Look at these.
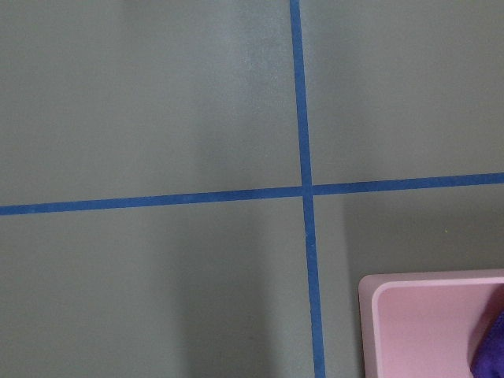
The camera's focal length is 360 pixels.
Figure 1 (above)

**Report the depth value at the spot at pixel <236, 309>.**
~0.356 meters

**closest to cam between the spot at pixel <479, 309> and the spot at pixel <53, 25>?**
The spot at pixel <479, 309>

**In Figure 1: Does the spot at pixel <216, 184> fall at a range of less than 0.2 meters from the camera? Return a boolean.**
False

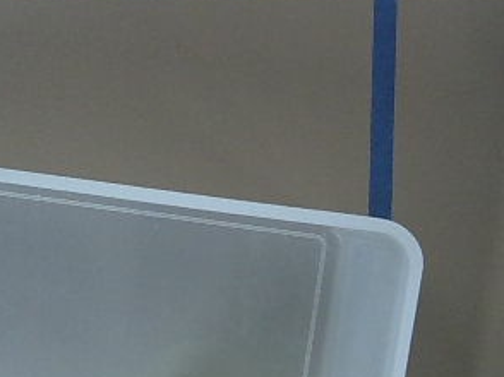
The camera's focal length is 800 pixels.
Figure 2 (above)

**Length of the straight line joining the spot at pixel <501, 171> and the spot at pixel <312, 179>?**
~0.081 meters

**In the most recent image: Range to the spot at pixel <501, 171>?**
~0.351 meters

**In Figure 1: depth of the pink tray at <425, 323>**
~0.334 meters

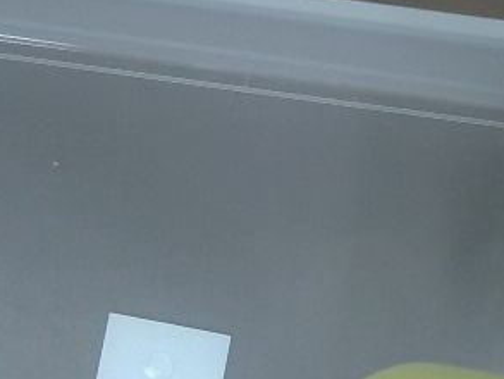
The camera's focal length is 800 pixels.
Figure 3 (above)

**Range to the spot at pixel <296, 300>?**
~0.291 meters

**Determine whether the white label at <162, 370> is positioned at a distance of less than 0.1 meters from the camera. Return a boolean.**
False

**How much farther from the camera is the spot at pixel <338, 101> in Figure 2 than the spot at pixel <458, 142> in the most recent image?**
0.060 meters

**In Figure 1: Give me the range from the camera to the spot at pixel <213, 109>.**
~0.379 meters

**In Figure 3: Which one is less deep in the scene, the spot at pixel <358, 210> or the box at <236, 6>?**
The box at <236, 6>

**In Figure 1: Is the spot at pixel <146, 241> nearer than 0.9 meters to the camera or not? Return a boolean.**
True

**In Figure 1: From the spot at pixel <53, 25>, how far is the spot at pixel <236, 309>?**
~0.370 meters

